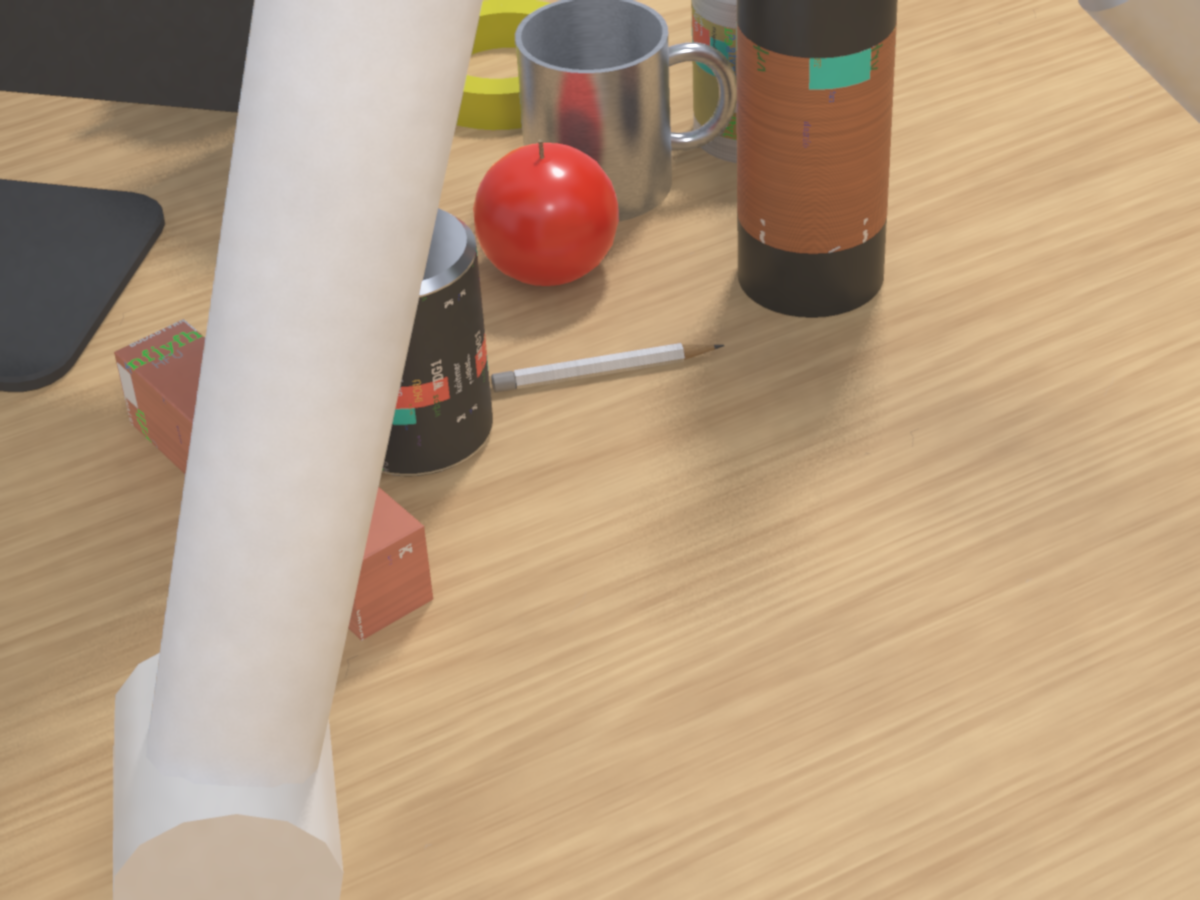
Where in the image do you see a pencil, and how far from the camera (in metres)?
(597, 366), 1.086 metres

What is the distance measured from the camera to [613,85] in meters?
1.139

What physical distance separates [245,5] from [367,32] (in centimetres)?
53.8

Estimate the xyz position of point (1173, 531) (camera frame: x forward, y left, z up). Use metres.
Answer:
(0.989, -0.256, -0.036)

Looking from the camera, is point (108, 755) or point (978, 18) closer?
point (108, 755)

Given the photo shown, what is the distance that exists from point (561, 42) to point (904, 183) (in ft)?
0.664

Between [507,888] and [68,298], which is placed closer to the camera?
[507,888]

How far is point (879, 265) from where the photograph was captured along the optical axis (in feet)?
3.688

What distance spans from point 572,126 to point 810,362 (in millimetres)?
183

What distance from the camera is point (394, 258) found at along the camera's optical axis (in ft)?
1.797

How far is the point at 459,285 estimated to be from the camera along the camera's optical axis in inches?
38.69

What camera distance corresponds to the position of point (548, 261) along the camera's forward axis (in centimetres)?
111.4

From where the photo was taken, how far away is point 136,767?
67.0 cm

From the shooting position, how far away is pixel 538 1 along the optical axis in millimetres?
1333

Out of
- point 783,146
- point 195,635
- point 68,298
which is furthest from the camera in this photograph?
point 68,298

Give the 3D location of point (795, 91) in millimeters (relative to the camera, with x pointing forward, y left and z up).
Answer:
(1038, -92, 168)

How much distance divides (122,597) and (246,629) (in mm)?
389

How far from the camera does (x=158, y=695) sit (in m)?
0.652
